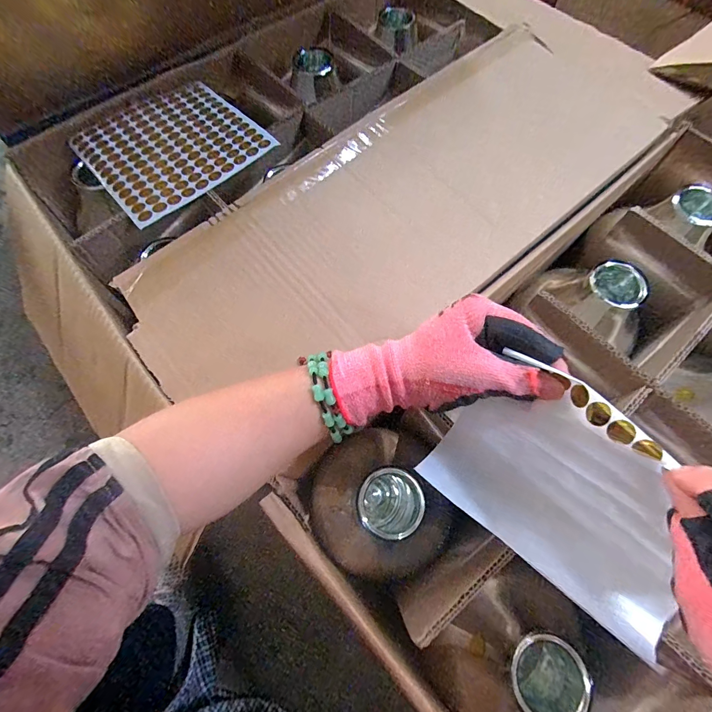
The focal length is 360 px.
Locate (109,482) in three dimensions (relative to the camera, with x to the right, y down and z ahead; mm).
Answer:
(-137, 70, 201)

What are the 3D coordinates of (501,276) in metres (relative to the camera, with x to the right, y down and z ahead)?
(0.135, -0.074, 0.337)

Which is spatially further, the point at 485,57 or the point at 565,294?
the point at 485,57

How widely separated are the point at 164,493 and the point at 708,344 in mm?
509

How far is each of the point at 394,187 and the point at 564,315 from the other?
0.201 metres

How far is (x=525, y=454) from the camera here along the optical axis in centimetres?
24.4

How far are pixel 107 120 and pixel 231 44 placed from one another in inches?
7.60

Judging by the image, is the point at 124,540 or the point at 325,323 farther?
the point at 325,323

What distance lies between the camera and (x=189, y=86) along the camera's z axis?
0.432 metres

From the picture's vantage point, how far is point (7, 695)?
14.3cm

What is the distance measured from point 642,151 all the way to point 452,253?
0.799 ft

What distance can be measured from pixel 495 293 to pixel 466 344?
14.7cm

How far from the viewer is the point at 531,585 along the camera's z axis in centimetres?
30.6

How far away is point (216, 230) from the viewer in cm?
34.3

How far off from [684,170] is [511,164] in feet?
0.774

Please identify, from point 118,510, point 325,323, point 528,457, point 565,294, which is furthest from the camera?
point 565,294

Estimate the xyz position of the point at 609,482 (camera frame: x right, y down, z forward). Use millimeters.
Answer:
(151, 76, 216)

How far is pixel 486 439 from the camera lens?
0.861 ft

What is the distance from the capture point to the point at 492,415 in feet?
0.820

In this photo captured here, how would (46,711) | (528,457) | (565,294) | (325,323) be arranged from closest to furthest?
(46,711) < (528,457) < (325,323) < (565,294)

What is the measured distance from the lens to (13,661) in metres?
0.148

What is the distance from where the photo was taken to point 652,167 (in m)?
0.444

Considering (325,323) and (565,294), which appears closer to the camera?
(325,323)
